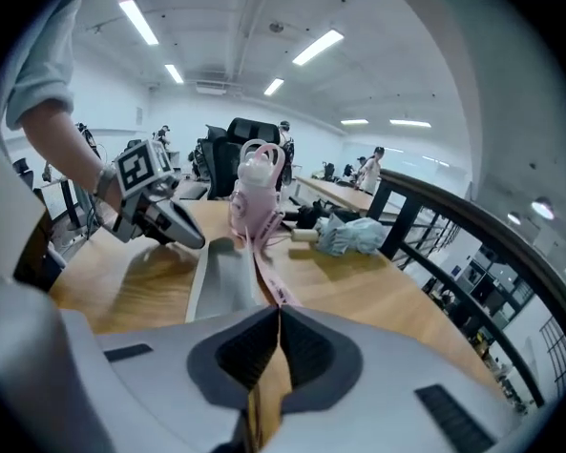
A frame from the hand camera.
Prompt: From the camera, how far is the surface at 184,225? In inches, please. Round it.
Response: 8

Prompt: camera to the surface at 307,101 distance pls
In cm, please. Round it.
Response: 444

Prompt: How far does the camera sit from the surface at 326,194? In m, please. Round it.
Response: 1.23

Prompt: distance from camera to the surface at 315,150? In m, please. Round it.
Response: 5.30

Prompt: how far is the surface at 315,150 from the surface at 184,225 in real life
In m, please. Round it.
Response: 6.13

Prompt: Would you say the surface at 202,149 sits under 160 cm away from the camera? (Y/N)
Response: Y

